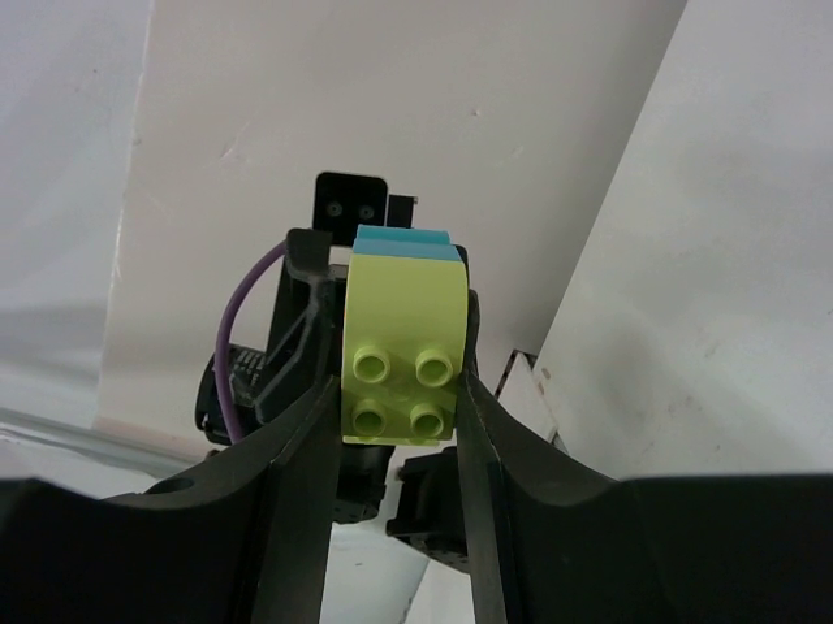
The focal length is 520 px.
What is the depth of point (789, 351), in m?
0.28
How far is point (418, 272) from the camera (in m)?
0.13
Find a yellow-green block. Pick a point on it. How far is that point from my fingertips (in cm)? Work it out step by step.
Where the fingertips would meet: at (401, 382), depth ≈ 14.9 cm
Yellow-green block: at (401, 351), depth ≈ 13.4 cm
Forward = object depth - fingertip depth = 13.4 - 14.9 = -1.5 cm
Right of the fingertips ≈ 0.1 cm
Down from the fingertips ≈ -1.0 cm
Distance = √(forward² + right² + down²) = √((-1.5)² + 0.1² + (-1.0)²) = 1.8 cm
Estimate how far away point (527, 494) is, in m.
0.06
